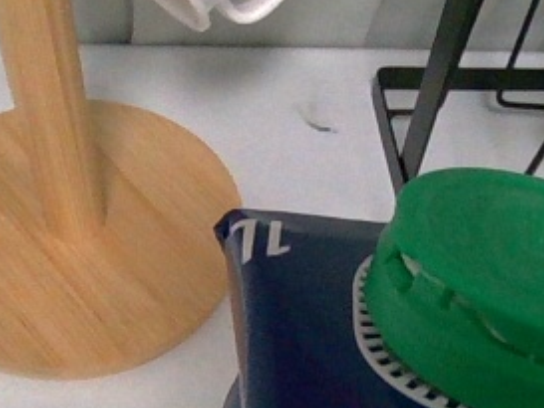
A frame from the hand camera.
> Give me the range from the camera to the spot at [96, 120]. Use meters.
Its depth is about 0.334 meters.
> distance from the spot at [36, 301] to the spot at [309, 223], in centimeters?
It's about 21.7 centimeters.
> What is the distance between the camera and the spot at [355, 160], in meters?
The spot at [355, 160] sits about 0.353 meters away.
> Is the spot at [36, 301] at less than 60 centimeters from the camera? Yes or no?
yes
